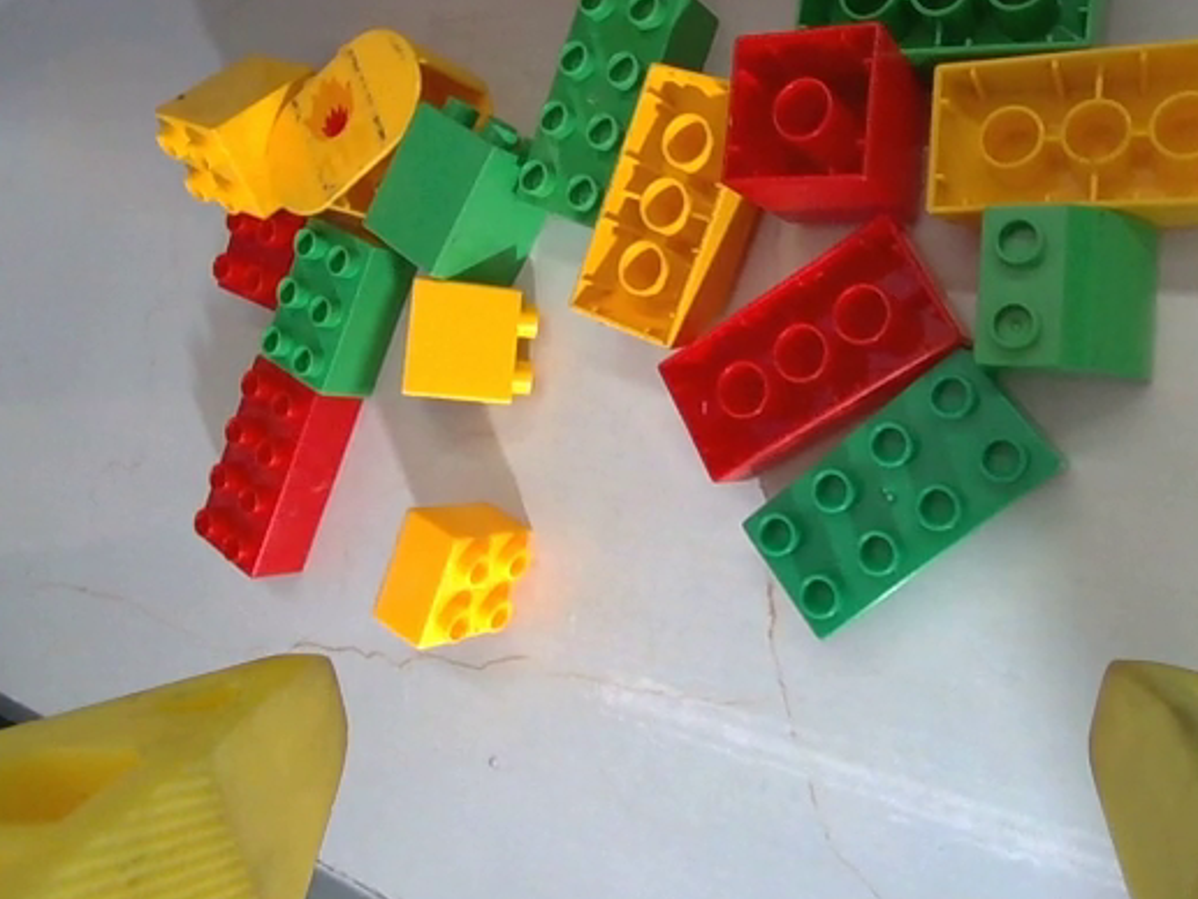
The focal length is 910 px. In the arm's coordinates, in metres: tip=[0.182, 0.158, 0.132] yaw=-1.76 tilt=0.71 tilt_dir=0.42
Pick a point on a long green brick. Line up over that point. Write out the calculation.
Long green brick: at (631, 24)
Going straight down, the gripper lands at: (960, 577)
Gap right in the image ≈ -0.075 m
Gap up in the image ≈ 0.136 m
Image right, in the arm's axes = (cos(yaw), sin(yaw)) = (cos(-1.76), sin(-1.76)) = (-0.188, -0.982)
Image up, in the arm's axes = (-sin(yaw), cos(yaw)) = (0.982, -0.188)
Move = gap right × image right + gap up × image up = -0.075 × (-0.188, -0.982) + 0.136 × (0.982, -0.188) = (0.148, 0.048) m
Goal = tip + move = (0.182, 0.158) + (0.148, 0.048) = (0.330, 0.206) m
Length of the move = √(0.148² + 0.048²) = 0.156 m
Lined up already (within 0.02 m)? 0.156 ≥ 0.02, so no
